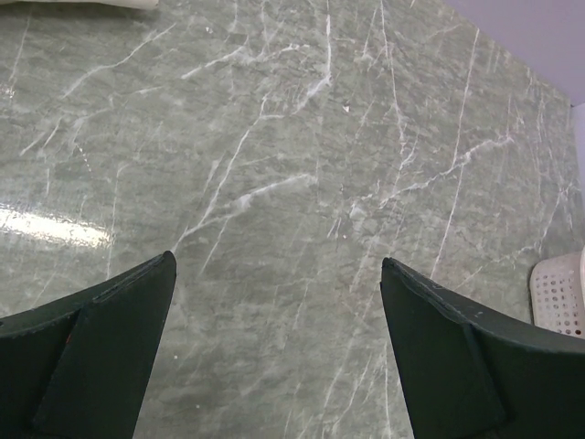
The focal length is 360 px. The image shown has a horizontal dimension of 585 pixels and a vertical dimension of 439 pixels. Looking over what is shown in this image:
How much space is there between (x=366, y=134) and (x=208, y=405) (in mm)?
341

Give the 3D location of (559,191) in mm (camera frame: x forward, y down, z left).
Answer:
(674, -58, -512)

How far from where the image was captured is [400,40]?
516 millimetres

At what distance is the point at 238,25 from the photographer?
379mm

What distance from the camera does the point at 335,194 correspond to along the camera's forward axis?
40.1 cm

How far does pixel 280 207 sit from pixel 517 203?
0.450 m

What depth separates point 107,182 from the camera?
0.287 meters

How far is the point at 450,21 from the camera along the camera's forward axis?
0.594 metres

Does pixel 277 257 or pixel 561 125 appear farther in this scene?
pixel 561 125

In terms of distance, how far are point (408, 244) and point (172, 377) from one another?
30.3 centimetres

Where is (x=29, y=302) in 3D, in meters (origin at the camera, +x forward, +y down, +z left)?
(0.248, 0.056, 0.183)

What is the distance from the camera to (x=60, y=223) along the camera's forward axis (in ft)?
0.872

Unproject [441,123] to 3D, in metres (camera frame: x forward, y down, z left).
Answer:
(0.525, -0.144, -0.221)

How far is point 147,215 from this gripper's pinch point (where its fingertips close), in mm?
189

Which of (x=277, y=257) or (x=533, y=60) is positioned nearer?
(x=277, y=257)

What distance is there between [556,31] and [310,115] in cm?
55.2

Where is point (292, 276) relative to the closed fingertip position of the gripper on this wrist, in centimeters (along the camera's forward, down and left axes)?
(20.5, 3.6, -0.7)

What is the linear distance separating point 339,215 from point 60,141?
0.269m

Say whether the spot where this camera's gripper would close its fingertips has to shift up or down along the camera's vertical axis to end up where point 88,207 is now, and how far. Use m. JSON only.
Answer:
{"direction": "up", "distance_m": 0.029}

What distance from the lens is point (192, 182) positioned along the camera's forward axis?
1.057ft

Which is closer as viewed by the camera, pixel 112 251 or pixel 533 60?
pixel 112 251

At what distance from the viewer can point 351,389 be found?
1.192 ft

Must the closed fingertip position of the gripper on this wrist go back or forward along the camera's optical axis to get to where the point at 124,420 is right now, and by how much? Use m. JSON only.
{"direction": "back", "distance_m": 0.043}

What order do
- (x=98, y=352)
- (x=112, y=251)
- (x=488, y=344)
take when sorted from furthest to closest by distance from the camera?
(x=112, y=251), (x=98, y=352), (x=488, y=344)

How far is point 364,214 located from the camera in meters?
0.416

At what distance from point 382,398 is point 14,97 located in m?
0.431

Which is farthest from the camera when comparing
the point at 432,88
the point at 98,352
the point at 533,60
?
the point at 533,60
